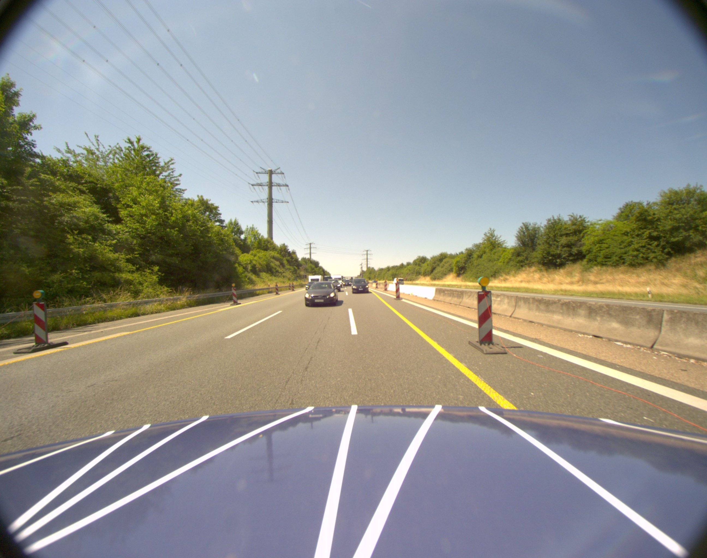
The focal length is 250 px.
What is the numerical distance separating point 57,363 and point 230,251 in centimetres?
2367

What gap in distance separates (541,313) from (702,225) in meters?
30.6

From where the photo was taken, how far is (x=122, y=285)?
1560 centimetres

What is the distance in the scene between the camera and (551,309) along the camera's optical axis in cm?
722

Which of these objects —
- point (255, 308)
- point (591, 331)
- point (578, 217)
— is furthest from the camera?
point (578, 217)

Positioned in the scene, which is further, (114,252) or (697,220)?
(697,220)

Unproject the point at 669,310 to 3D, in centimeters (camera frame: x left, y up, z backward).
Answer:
(-1632, -149, -1287)

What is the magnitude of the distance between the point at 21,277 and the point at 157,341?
846 cm

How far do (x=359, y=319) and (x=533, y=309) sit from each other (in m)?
5.92

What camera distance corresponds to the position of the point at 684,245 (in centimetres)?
2385

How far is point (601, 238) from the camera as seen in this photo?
29.4 meters

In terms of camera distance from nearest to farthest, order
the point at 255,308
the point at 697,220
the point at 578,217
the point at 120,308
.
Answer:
the point at 120,308 < the point at 255,308 < the point at 697,220 < the point at 578,217

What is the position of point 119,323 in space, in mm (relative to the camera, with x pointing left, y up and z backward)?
(10675, -1889, -11274)

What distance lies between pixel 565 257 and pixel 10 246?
50.0 m

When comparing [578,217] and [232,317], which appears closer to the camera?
[232,317]

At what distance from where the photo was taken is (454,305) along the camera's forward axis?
13.3 m

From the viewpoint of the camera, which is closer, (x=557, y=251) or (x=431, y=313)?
(x=431, y=313)

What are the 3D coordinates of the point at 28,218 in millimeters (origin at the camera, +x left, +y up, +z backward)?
(15607, 3035, -11876)

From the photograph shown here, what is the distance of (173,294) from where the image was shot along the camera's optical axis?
1804 centimetres

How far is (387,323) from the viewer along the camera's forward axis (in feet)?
29.6

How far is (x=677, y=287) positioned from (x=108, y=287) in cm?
3923

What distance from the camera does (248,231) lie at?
199 feet

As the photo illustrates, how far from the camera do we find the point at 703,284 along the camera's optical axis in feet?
60.3
